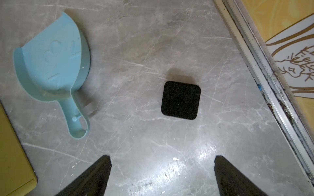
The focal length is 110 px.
Question: Depth of the black velvety rounded-square box at x=180, y=100 from the viewer? Round it. Reply in plain English.
Answer: The picture puts the black velvety rounded-square box at x=180, y=100 at a depth of 0.17 m.

Question: Identify whether the black velvety rounded-square box at x=180, y=100 is left or right of the gripper in the image. Reply in plain English.
Answer: For alignment with the black velvety rounded-square box at x=180, y=100, the direction of travel is right.

